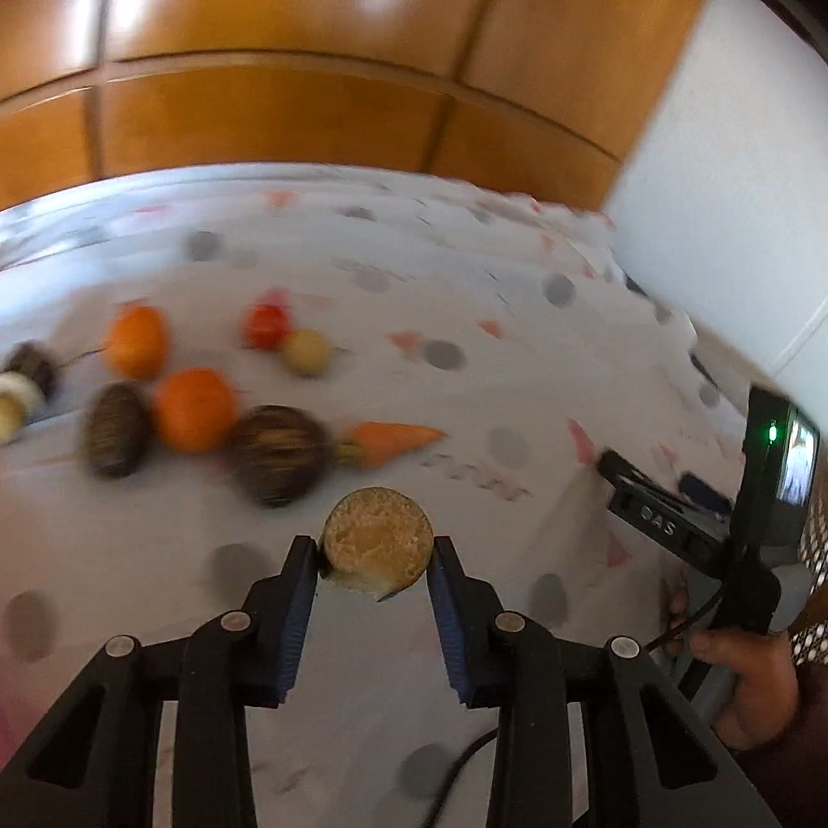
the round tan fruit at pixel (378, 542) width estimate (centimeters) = 3.1
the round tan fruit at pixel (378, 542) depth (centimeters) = 10.5
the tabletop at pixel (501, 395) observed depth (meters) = 0.246
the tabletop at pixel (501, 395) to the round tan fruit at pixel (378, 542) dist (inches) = 6.8
